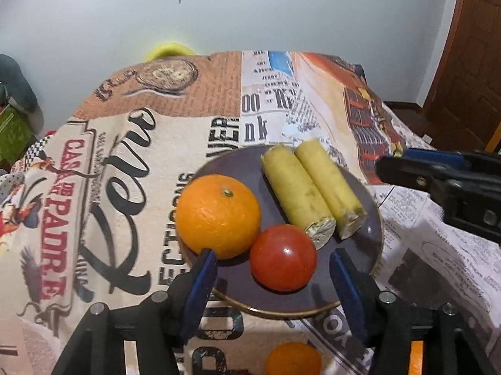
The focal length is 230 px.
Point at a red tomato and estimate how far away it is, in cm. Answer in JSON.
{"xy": [283, 255], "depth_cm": 14.6}
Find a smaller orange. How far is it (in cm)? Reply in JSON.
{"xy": [293, 365], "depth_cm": 11.1}
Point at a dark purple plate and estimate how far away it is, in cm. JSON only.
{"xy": [236, 285], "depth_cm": 15.9}
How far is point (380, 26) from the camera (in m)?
1.12
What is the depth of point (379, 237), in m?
0.19
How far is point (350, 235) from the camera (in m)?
0.20
